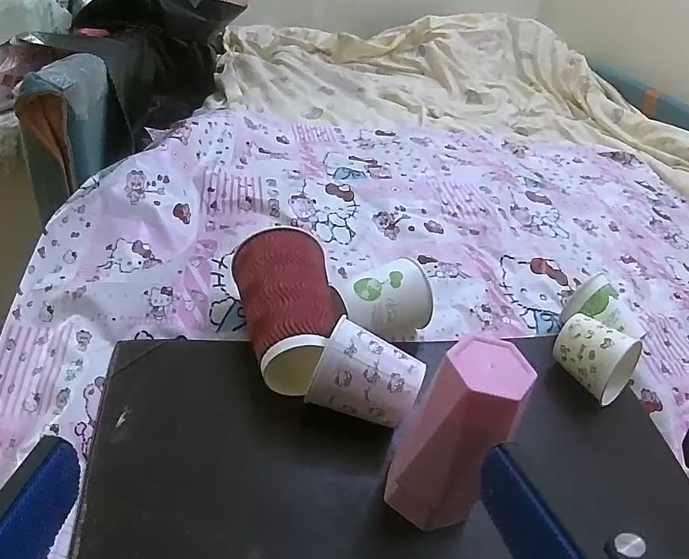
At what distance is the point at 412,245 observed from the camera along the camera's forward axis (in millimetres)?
590

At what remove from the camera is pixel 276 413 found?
0.342 meters

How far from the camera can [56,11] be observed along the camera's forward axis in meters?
0.884

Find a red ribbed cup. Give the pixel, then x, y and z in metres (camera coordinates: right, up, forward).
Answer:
[280, 299], at (-0.049, -0.015, 0.359)

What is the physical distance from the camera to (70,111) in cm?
46.2

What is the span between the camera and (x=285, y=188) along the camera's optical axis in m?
0.642

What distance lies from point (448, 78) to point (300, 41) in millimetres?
509

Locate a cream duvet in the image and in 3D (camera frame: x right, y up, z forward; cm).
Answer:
(468, 68), at (41.8, 68.0, 139.6)

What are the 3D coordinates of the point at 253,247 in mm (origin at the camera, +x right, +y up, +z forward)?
(-78, 28, 402)

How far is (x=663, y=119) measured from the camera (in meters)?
1.081

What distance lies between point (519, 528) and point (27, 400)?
38.1cm

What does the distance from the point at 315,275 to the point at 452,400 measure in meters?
0.188

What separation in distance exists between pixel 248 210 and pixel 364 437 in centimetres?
35.3

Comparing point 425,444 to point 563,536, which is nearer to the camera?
point 563,536

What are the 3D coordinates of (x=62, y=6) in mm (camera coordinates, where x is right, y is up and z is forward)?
(-722, 761, 960)

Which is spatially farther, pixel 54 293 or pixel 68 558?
pixel 54 293

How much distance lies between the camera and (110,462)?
279mm

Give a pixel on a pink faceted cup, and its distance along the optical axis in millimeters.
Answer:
(457, 433), 237 millimeters

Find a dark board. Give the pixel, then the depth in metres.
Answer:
(276, 545), 0.255 metres

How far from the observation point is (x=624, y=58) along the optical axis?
1.300 meters

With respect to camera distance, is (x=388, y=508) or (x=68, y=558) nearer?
(x=68, y=558)
